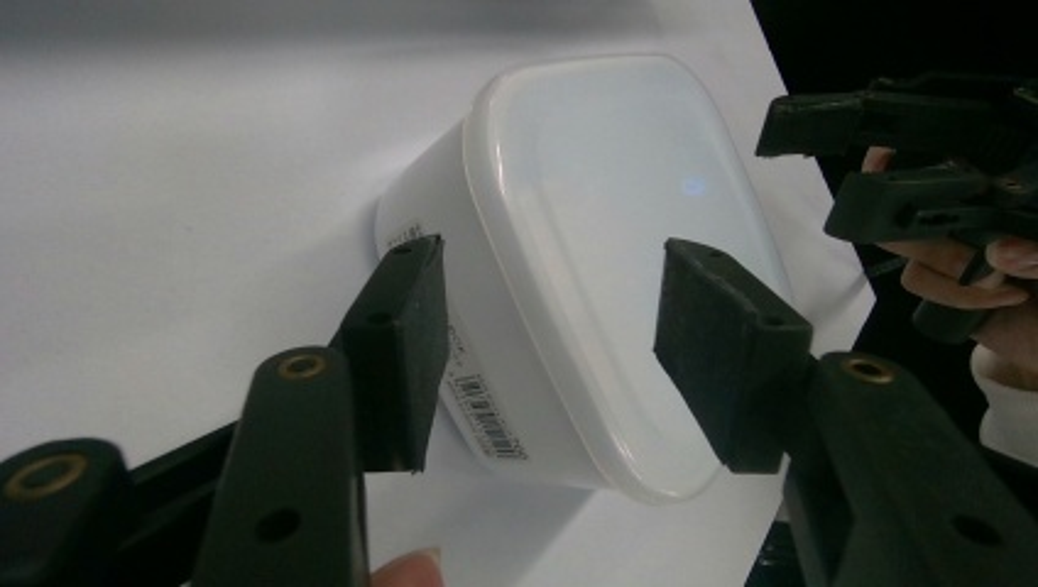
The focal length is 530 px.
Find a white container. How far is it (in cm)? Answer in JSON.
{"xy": [586, 167], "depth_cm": 12.9}
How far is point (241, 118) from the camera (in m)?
0.141
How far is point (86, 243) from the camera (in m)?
0.112
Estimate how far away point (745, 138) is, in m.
0.382
